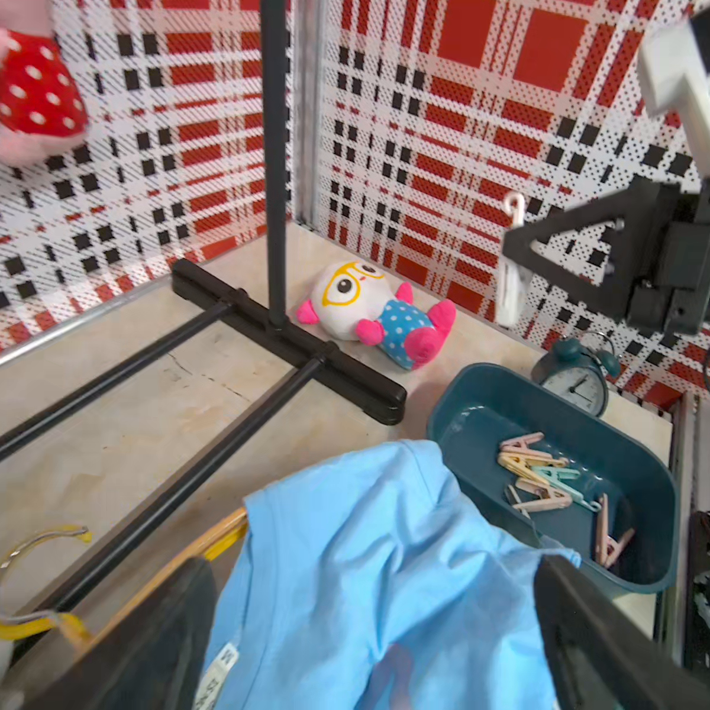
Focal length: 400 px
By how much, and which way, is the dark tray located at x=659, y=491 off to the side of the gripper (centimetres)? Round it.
From here, 30 cm right.
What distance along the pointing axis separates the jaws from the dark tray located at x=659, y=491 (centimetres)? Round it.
It's 25 cm.
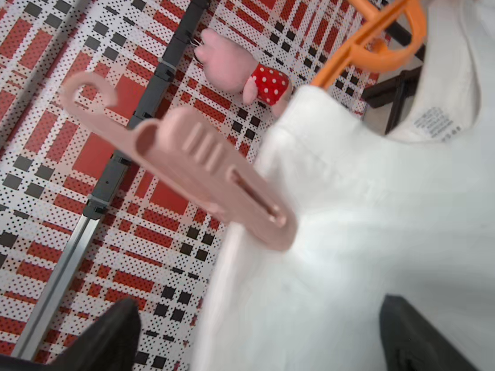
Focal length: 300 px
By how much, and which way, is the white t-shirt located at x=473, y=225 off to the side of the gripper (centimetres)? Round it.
From here, 9 cm right.
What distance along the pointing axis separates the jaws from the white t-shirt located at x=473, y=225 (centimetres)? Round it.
It's 3 cm.
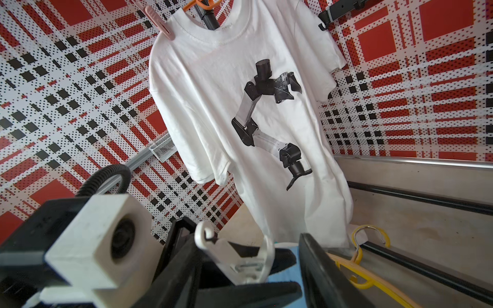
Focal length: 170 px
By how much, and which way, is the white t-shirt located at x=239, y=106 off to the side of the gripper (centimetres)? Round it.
From here, 2 cm left.
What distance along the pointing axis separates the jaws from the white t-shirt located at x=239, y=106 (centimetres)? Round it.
It's 34 cm.
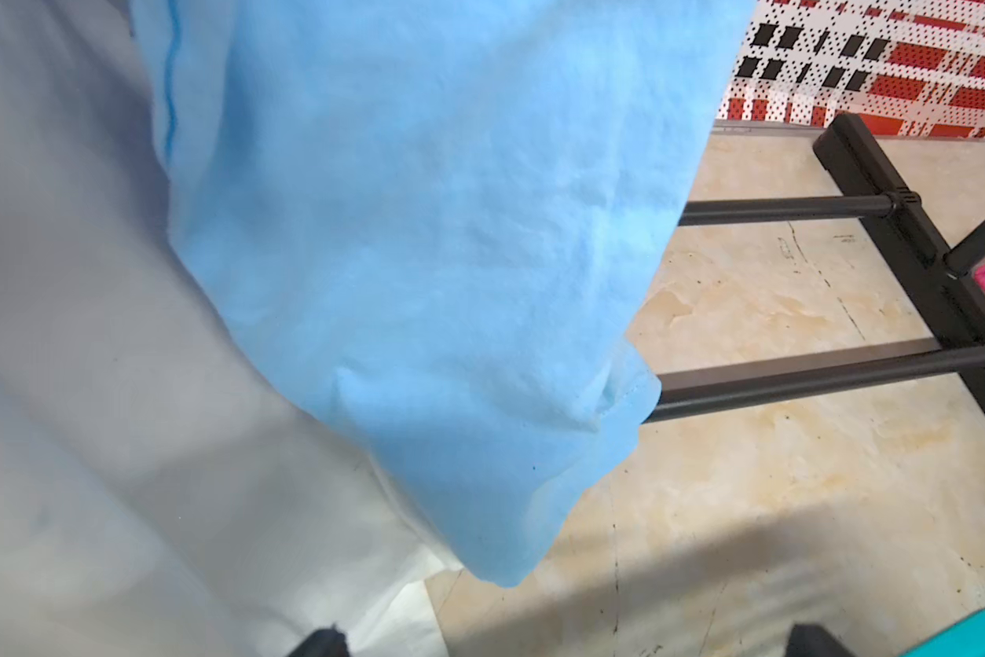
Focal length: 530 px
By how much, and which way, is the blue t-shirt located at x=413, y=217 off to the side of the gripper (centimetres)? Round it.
From here, 4 cm left.
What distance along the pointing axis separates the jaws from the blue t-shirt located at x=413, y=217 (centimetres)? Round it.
It's 7 cm.
